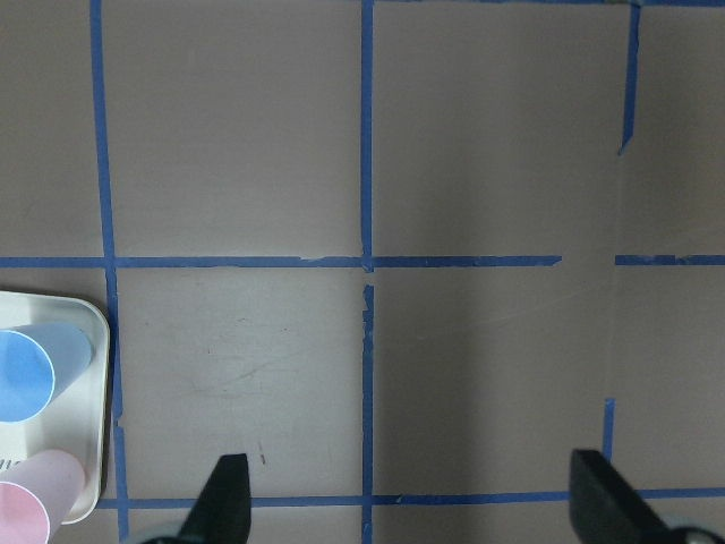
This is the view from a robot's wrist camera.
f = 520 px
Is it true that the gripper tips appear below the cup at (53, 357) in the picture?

yes

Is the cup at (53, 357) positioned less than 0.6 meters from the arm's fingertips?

yes

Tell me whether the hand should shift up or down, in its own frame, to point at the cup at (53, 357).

down

